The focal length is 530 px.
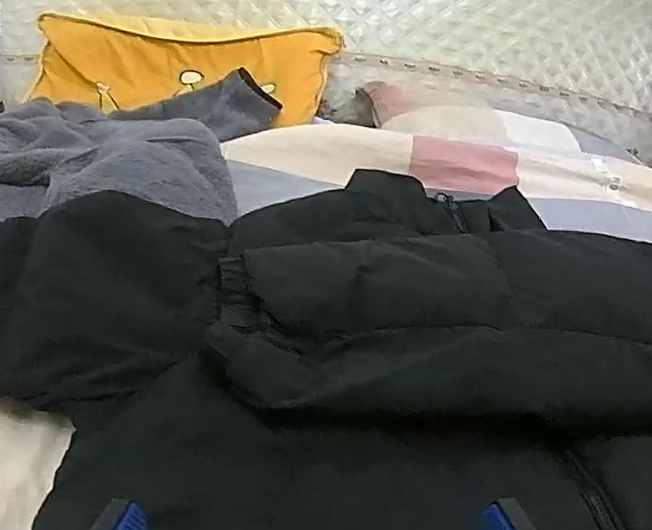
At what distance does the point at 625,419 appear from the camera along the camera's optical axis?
27.4 cm

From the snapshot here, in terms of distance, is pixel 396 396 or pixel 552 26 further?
pixel 552 26

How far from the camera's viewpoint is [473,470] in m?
0.253

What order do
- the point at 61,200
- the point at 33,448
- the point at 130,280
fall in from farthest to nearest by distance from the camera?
the point at 61,200, the point at 130,280, the point at 33,448

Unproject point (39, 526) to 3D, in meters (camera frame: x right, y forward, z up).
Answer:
(-0.141, 0.210, -0.122)

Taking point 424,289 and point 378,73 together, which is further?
point 378,73

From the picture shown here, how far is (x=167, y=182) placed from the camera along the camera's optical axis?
521 millimetres

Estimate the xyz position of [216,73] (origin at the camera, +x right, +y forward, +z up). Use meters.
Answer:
(-0.208, 0.985, 0.381)

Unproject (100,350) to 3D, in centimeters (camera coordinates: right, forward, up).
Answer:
(-14.4, 31.6, -5.1)

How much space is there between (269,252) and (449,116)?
71.3cm

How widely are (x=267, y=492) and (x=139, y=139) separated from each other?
478mm

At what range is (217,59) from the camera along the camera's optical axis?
984mm

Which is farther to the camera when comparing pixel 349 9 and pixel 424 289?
pixel 349 9

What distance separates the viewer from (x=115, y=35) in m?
0.962

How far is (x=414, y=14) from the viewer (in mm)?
1083

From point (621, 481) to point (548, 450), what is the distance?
47 millimetres

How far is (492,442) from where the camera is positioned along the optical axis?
0.275 meters

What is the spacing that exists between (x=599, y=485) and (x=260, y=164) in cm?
58.8

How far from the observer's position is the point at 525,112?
1.172 m

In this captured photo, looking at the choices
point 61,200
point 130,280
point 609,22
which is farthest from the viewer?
point 609,22

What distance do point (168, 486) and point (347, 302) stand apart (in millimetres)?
152

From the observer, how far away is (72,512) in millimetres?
219

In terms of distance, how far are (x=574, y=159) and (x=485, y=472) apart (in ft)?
2.647
